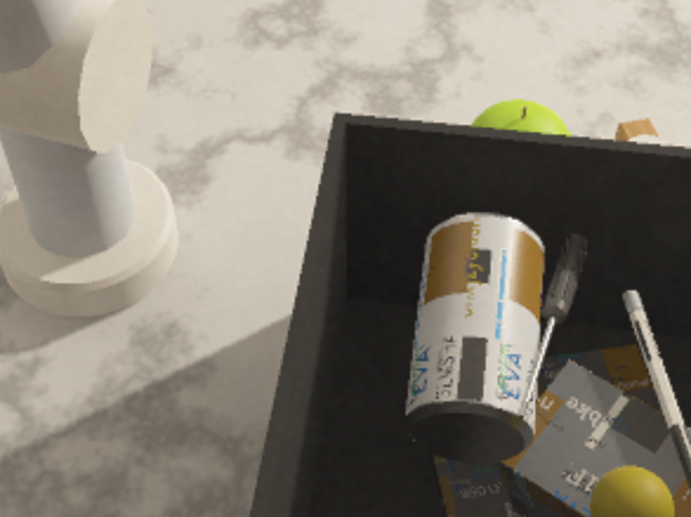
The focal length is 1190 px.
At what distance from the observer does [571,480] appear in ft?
2.02

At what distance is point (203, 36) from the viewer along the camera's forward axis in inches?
38.06

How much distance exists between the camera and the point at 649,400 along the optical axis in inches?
29.00

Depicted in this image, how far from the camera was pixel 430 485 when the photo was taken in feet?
2.35

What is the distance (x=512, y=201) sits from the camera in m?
0.70

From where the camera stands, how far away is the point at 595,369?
751mm

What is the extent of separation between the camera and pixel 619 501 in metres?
0.56

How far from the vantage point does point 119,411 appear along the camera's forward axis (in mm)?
750

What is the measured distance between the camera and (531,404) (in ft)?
1.98
